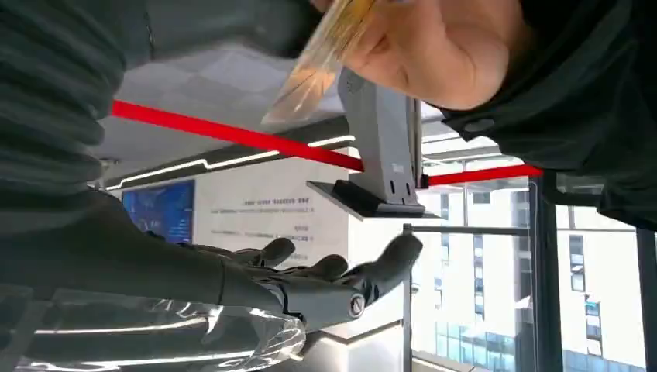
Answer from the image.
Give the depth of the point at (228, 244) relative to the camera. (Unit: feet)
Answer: It's roughly 14.9 feet from the lens.
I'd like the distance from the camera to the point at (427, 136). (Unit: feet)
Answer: Its depth is about 12.3 feet.
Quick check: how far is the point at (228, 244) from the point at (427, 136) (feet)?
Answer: About 9.6 feet apart.
